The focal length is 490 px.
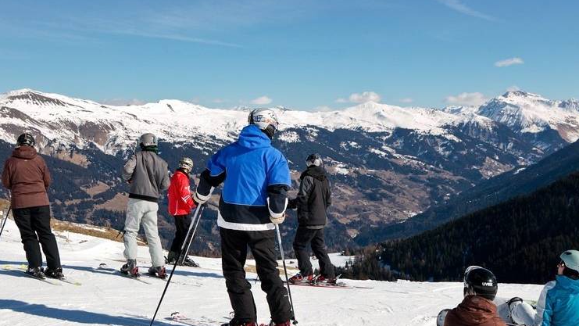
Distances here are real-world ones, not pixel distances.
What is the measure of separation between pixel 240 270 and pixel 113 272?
8007mm

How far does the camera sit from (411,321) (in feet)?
29.6

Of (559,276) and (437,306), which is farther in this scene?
(437,306)

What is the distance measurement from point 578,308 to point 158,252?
380 inches

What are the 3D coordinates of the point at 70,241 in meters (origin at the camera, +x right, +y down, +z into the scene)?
(-11.27, 4.06, 26.04)

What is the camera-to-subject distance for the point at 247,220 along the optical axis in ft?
22.1

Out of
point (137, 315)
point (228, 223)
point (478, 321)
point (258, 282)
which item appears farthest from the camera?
point (258, 282)

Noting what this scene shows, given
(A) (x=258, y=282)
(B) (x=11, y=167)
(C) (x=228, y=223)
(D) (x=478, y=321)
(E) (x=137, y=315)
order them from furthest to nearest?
1. (A) (x=258, y=282)
2. (B) (x=11, y=167)
3. (E) (x=137, y=315)
4. (C) (x=228, y=223)
5. (D) (x=478, y=321)

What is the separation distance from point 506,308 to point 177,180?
10.4 m

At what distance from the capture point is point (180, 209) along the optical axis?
49.8ft

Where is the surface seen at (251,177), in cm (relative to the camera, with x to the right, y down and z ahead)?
(-51, 20, 674)

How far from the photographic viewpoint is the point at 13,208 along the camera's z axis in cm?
1071

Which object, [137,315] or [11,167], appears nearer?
[137,315]

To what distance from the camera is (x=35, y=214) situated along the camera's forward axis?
10.7m

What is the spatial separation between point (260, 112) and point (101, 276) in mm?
8128

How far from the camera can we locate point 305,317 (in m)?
9.05

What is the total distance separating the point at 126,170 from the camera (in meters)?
12.0

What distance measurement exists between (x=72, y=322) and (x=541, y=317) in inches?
285

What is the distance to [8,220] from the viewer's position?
1257 inches

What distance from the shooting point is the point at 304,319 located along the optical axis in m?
8.91

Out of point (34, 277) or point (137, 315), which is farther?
point (34, 277)

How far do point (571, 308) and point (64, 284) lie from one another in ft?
33.2

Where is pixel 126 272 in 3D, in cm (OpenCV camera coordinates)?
(-424, 286, 1303)
